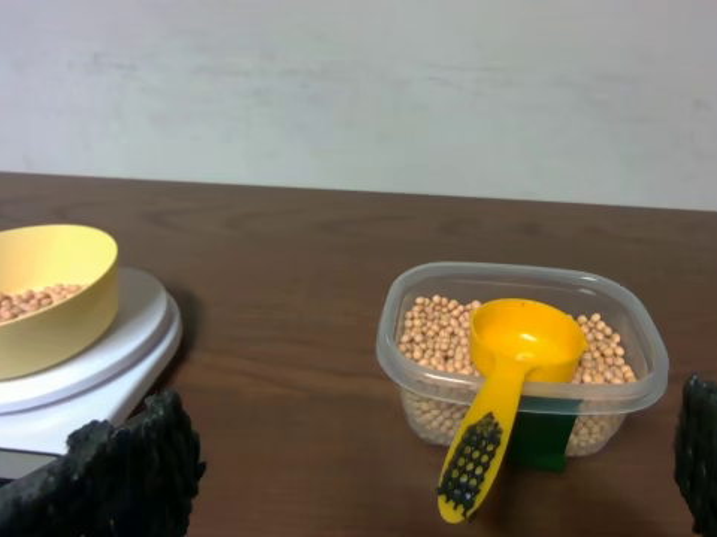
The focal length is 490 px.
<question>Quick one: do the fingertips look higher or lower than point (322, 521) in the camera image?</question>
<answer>Higher</answer>
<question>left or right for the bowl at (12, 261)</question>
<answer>Left</answer>
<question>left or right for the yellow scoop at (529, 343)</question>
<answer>Right</answer>
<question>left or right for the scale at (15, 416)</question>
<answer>Left</answer>
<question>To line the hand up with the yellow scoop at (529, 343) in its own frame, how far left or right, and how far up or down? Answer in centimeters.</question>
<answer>Right 6.1 cm and down 8.8 cm</answer>
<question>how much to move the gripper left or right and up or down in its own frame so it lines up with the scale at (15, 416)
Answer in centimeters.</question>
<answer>Left 23.1 cm and down 11.9 cm</answer>
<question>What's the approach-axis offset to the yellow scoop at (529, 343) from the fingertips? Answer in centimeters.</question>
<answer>16.8 cm</answer>
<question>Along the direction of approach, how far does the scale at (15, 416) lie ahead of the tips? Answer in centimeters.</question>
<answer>13.7 cm</answer>
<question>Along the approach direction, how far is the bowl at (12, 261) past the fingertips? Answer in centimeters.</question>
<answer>22.5 cm</answer>
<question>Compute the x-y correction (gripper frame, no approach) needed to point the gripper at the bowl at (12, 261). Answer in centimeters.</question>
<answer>Left 28.2 cm and down 6.2 cm</answer>
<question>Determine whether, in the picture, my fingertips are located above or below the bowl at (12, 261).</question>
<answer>Below</answer>
